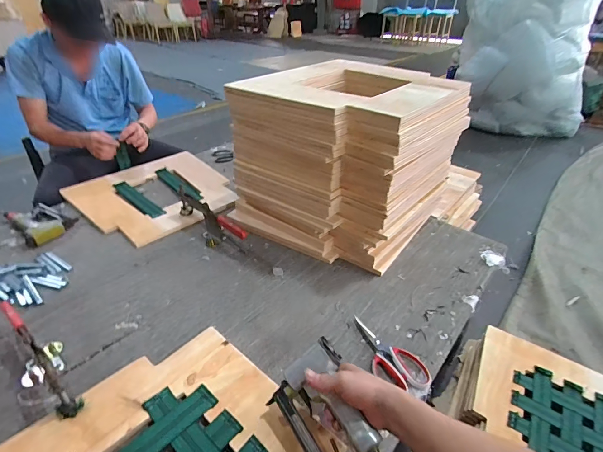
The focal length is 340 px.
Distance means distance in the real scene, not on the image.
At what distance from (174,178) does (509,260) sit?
65.29 inches

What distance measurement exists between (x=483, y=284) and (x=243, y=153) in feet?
2.323

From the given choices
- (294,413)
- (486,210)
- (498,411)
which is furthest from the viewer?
(486,210)

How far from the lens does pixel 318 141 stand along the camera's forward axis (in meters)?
0.758

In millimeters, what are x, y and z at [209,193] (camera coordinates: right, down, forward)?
(-312, -110, 1155)

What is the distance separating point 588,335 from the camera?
1.271m

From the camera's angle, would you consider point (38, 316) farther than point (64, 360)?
Yes

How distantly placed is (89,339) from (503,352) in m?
1.146

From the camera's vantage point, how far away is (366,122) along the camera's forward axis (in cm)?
71.2

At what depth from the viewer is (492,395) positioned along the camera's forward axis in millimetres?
945

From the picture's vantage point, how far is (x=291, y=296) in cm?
79.5

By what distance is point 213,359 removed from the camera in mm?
649

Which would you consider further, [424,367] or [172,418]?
[424,367]

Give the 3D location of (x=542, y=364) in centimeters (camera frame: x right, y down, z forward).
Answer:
(72.2, 41.5, 101.8)

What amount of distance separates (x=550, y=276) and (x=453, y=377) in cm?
80.4

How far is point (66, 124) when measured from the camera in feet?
4.488

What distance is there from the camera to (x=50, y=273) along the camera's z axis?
85.2cm

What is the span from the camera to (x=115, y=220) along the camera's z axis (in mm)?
1035

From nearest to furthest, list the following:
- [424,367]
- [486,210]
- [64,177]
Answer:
[424,367], [64,177], [486,210]

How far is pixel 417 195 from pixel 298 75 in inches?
18.77

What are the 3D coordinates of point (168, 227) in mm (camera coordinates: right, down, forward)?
(-400, 5, 1020)

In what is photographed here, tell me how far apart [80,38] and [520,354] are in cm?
177.1

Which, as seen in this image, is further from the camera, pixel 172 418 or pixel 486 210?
pixel 486 210
